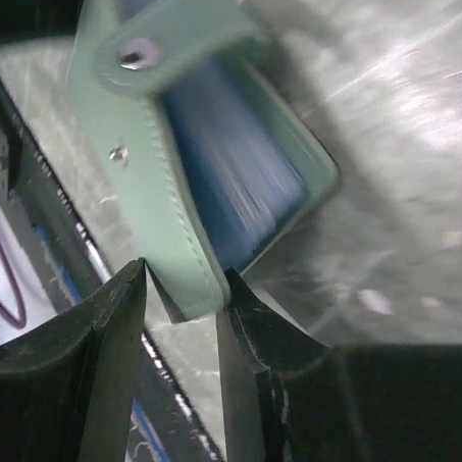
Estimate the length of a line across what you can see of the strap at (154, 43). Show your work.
Actual span ≈ 3.8 cm
Endpoints: (96, 65), (243, 11)
Span in the image = sqrt((243 - 96)^2 + (65 - 11)^2) = 157 px
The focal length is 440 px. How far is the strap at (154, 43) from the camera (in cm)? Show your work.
Distance from the camera = focal length * actual span / span in the image = 440 * 3.8 / 157 = 10.6 cm
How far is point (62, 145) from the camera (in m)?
0.26
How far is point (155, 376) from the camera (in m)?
0.25
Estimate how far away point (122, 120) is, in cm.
12.3
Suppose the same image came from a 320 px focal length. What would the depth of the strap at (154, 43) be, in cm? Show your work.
Distance from the camera = focal length * actual span / span in the image = 320 * 3.8 / 157 = 7.7 cm
